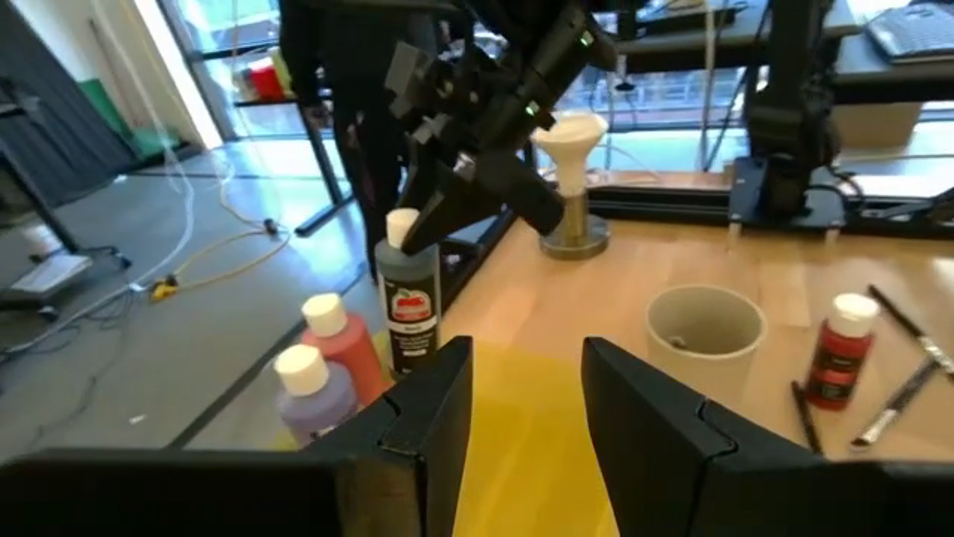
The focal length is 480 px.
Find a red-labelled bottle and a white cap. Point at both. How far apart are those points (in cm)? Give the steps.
Red-labelled bottle: pixel (845, 337), depth ≈ 35.5 cm
White cap: pixel (300, 363), depth ≈ 29.9 cm
Offset in the image plane ≈ 38.4 cm
Depth offset = 35.5 - 29.9 = 5.6 cm
Straight-line distance = √(offset in the image plane² + depth offset²) = √(38.4² + 5.6²) = 38.8 cm
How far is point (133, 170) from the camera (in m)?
4.53
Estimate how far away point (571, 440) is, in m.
0.41
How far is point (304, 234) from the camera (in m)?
2.87
